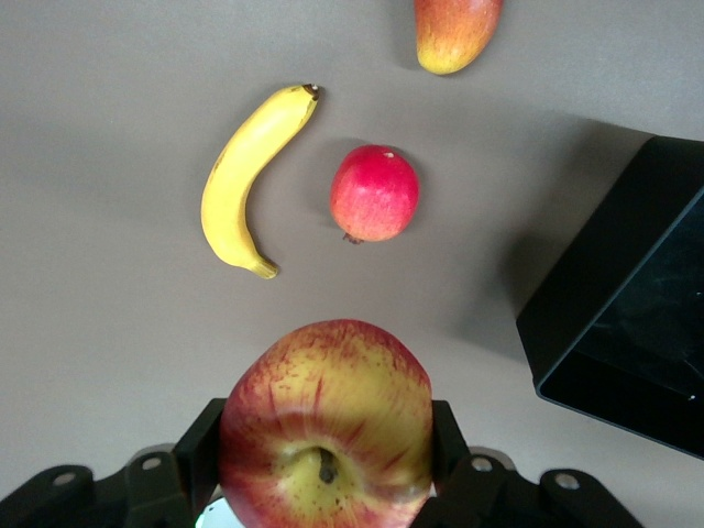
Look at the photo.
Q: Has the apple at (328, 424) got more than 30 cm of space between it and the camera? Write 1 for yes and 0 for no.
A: 0
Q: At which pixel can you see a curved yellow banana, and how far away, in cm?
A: (245, 177), 37 cm
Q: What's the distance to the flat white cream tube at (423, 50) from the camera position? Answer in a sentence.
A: I don't see a flat white cream tube.
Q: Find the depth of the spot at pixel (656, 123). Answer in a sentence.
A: The spot at pixel (656, 123) sits about 37 cm away.
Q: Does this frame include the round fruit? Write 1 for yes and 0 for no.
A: 1
